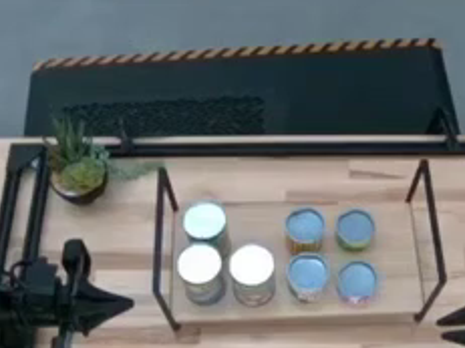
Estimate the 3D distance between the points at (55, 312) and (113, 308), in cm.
7.5
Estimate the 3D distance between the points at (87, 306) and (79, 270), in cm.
7.1
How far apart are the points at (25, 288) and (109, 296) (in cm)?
11.2
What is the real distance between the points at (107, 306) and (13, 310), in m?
0.123
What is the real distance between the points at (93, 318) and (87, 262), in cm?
10.4
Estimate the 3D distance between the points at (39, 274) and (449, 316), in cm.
54.2
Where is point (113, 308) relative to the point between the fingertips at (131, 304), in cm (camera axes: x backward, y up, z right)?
1.3, -0.4, -2.2
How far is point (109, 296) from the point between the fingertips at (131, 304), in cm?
3.2
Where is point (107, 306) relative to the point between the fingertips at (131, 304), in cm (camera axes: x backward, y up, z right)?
1.3, -0.1, -3.0
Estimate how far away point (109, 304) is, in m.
0.871
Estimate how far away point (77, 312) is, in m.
0.845
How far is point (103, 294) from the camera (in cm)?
87.7
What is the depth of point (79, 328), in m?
0.858
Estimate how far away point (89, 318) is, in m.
0.881
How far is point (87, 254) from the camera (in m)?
0.929
